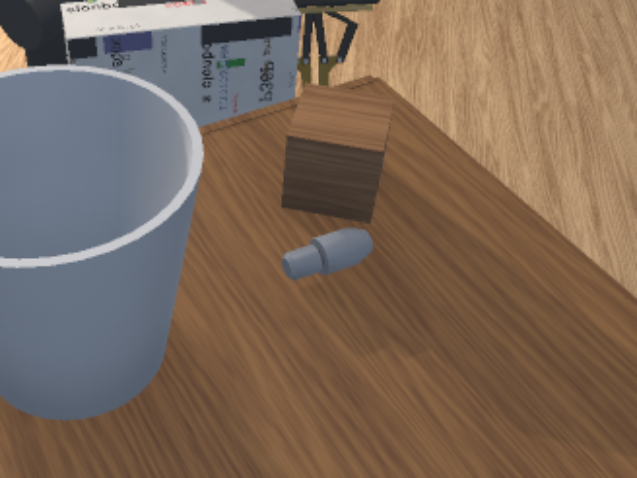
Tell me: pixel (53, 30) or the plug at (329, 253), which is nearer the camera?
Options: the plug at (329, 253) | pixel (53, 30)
the plug at (329, 253)
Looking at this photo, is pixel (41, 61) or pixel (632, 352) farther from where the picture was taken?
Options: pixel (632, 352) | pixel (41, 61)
pixel (41, 61)
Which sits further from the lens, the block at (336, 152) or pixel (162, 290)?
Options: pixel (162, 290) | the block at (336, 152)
the block at (336, 152)
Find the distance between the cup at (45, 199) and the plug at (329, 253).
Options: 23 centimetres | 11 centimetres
11 centimetres
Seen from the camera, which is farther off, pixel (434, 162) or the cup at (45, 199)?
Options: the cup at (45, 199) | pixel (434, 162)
pixel (434, 162)
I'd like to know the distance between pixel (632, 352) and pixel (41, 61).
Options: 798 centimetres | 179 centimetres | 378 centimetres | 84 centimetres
84 centimetres
